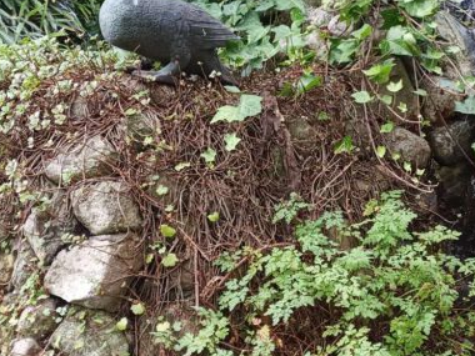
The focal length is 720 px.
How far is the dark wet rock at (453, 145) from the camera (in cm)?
381.6
